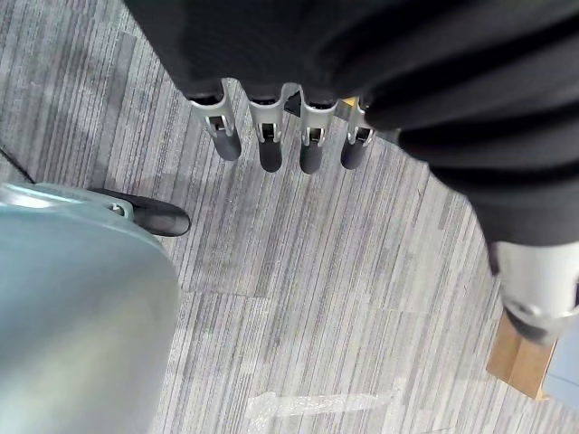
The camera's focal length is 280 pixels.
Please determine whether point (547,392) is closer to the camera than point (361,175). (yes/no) no
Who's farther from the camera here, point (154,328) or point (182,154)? point (182,154)
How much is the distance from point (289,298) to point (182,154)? approx. 40.9 cm
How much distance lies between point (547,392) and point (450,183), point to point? approx. 136.8 cm
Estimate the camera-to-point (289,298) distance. approx. 70.4 cm
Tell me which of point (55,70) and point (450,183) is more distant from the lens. point (55,70)
